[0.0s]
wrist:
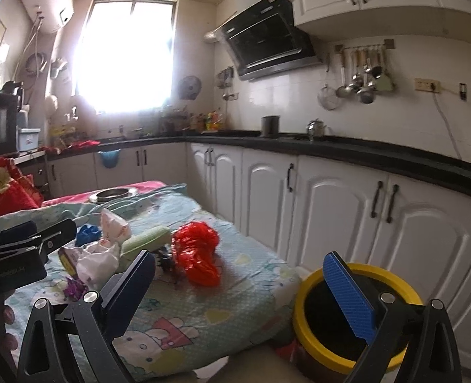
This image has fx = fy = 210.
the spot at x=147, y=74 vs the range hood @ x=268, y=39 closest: range hood @ x=268, y=39
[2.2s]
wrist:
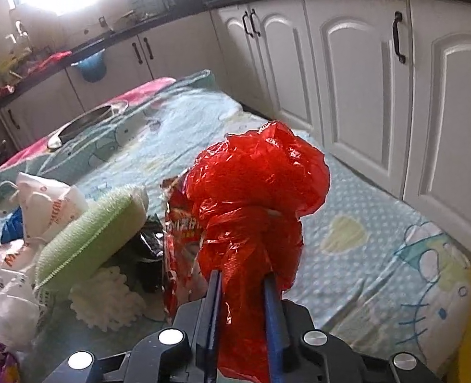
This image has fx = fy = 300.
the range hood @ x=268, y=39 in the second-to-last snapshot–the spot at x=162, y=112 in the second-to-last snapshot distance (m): 1.33
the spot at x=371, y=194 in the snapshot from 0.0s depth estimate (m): 0.59
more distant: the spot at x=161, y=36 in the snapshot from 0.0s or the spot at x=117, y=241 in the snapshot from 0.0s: spot at x=161, y=36 in the snapshot from 0.0s
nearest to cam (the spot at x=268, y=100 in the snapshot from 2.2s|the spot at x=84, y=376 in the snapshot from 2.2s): spot at x=84, y=376 in the snapshot from 2.2s
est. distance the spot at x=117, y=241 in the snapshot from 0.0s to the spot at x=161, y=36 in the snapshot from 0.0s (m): 2.62
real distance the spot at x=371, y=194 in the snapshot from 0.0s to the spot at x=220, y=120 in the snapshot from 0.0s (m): 1.76
